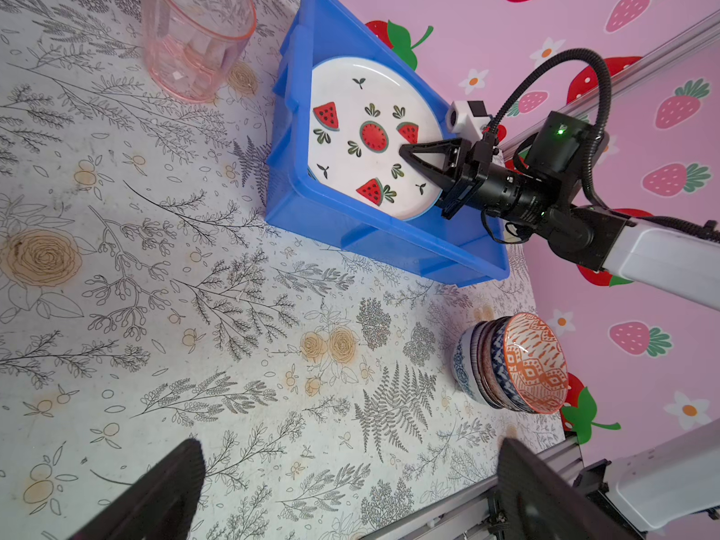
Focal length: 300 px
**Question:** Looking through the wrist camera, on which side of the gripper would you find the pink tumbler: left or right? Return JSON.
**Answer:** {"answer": "left"}

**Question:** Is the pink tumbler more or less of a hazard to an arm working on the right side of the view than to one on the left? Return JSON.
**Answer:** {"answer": "less"}

